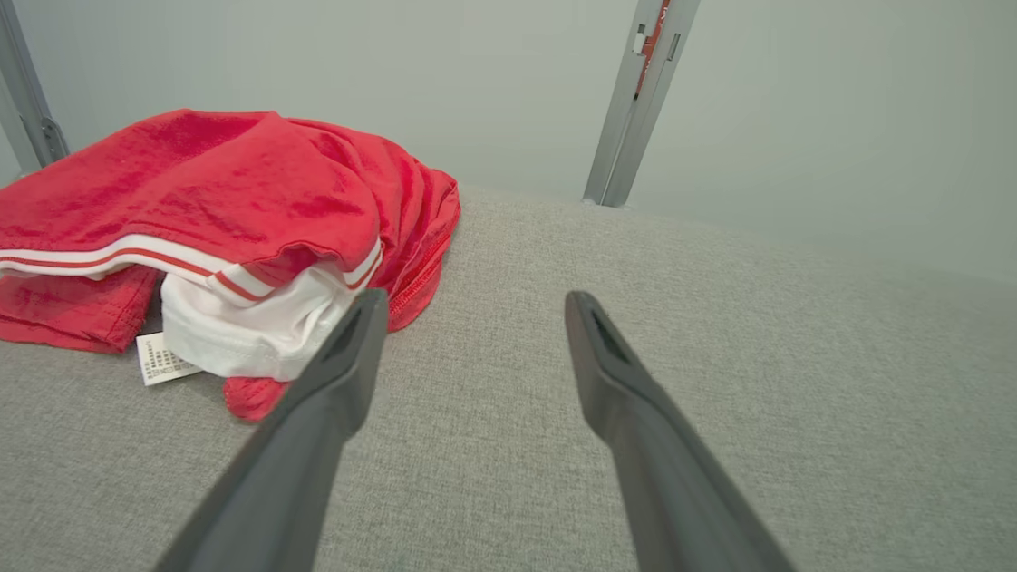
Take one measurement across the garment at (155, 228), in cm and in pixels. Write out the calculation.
True size ≈ 24.5 cm
Edge pixels: (13, 183), (420, 312)
Size in pixels = √((420 − 13)² + (312 − 183)²) = 427 px
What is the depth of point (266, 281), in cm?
20.0
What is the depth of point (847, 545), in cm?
18.3
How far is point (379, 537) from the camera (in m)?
0.173
